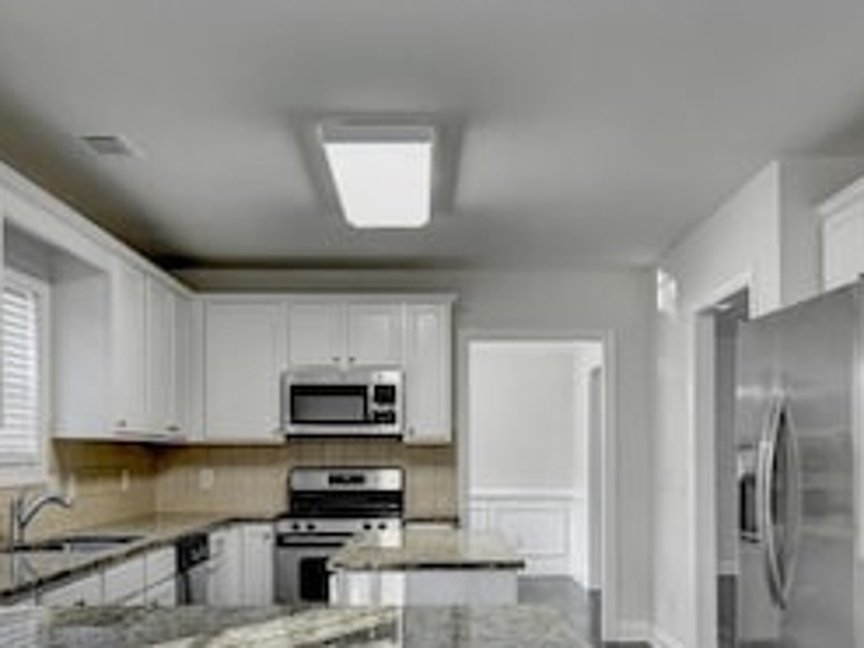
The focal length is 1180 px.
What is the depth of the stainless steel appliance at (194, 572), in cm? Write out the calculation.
Edges: (194, 532), (194, 604)
Physical size ≈ 35.1 cm
Apparent size = 604 - 532 = 72 px
Distance = focal length × physical size / apparent size = 1180 × 35.1 / 72 = 575.2 cm
